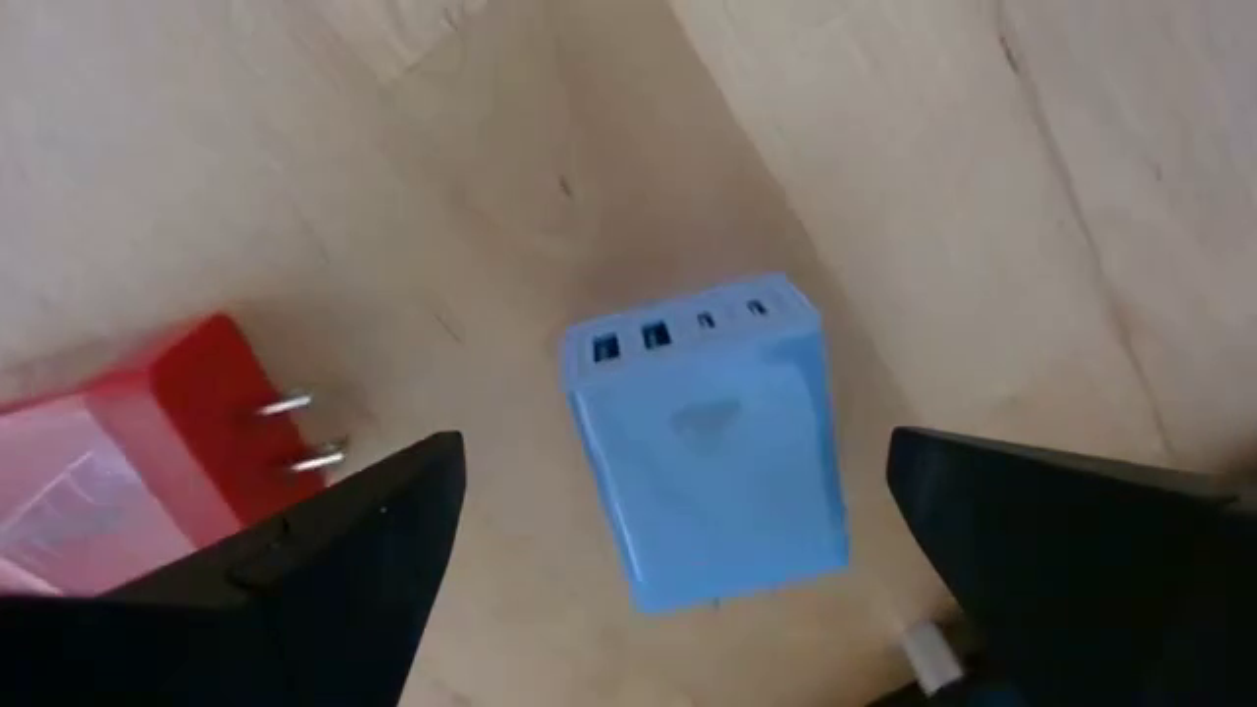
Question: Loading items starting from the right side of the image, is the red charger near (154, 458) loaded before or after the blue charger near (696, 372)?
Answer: After.

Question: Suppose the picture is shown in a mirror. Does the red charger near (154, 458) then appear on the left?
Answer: No.

